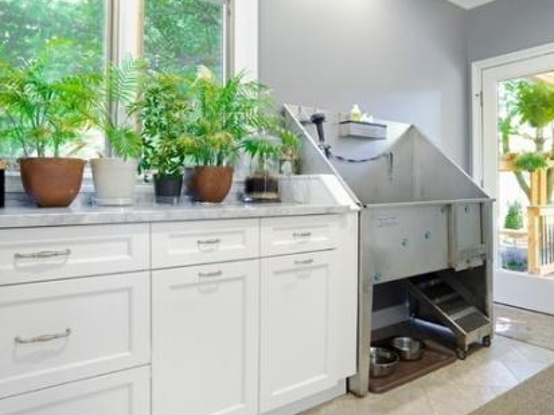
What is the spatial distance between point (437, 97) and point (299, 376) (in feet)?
8.43

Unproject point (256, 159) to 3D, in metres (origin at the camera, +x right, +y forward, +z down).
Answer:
(-0.12, 2.14, -0.27)

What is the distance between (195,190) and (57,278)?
30.5 inches

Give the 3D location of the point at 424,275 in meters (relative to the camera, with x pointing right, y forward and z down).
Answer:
(0.99, 2.75, 0.46)

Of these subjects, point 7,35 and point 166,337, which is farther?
point 7,35

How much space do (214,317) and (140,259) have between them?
0.35m

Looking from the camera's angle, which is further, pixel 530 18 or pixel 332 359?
pixel 530 18

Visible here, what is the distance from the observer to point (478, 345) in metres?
2.49

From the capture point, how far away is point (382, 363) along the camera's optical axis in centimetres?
216

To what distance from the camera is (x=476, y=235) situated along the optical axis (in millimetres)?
2448

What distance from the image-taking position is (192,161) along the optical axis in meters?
1.85

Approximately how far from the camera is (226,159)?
195 centimetres

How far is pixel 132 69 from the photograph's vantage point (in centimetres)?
174

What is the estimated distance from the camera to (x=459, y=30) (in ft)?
11.3

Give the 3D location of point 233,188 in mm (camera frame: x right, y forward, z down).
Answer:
(-237, 2120, -105)

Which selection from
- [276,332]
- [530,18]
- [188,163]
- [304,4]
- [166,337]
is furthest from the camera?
[530,18]

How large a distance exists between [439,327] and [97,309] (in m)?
2.38

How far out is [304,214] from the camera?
65.3 inches

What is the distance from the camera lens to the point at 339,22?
258 cm

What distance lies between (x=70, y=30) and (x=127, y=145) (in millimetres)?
639

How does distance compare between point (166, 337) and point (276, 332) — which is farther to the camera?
point (276, 332)

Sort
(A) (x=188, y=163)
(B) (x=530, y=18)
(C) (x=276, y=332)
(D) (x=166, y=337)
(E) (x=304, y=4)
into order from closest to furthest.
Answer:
(D) (x=166, y=337) < (C) (x=276, y=332) < (A) (x=188, y=163) < (E) (x=304, y=4) < (B) (x=530, y=18)

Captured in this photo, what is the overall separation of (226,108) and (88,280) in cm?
99
